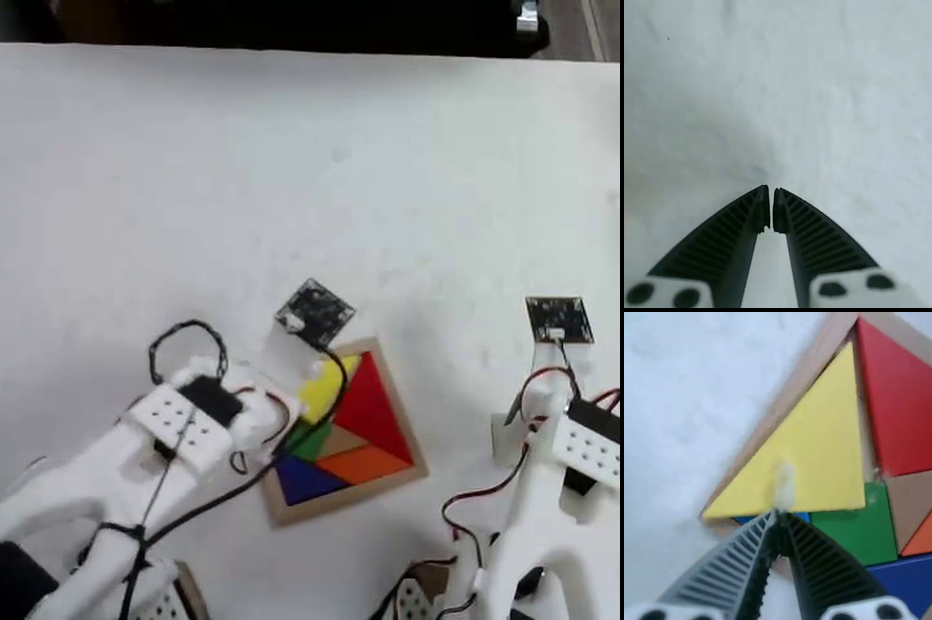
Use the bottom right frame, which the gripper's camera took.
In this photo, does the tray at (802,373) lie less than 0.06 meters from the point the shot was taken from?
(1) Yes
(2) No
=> 2
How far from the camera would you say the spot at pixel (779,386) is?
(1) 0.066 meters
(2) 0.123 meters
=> 2
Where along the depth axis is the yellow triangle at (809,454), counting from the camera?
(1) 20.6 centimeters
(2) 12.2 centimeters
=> 2
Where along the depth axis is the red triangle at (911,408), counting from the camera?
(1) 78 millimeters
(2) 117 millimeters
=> 2
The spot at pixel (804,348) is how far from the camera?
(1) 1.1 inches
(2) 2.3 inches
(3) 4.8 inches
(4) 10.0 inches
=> 3
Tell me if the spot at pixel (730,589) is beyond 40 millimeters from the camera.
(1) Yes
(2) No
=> 1
